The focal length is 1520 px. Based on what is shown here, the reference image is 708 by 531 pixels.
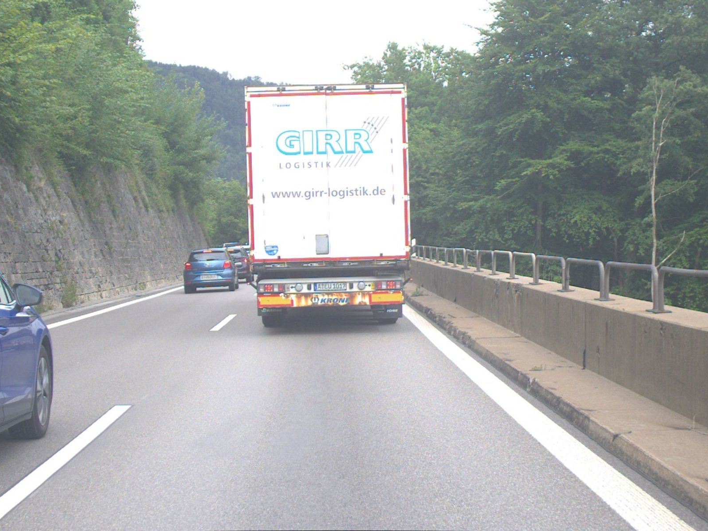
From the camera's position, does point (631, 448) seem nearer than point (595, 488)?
No

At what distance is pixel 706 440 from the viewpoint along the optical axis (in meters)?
10.3

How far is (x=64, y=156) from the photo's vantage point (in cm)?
4211

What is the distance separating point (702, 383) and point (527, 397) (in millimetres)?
3322

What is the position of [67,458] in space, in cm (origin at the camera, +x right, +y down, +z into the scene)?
(-201, 134, 1060)

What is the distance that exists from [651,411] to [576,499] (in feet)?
11.0

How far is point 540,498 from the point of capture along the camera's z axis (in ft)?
29.2

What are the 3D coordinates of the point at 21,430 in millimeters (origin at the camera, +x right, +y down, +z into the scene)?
(-2292, 1128, 10394)

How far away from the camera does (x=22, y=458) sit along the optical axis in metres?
10.5

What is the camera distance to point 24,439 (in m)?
10.5

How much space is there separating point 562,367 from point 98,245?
99.4 ft

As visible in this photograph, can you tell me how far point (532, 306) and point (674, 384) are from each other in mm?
8715

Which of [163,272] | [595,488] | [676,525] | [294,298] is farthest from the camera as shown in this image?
[163,272]

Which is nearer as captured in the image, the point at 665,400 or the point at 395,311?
the point at 665,400

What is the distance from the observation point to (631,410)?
12.2 m

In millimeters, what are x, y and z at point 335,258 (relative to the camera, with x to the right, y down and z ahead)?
(-288, -110, 23225)

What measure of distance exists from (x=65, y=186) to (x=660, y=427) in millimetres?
32840

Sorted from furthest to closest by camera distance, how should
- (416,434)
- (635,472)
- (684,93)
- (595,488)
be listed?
(684,93)
(416,434)
(635,472)
(595,488)

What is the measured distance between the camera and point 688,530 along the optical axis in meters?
7.93

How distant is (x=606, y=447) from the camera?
10985mm

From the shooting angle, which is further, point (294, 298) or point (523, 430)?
point (294, 298)

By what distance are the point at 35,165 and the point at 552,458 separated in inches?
1168

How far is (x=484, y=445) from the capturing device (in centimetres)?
1128
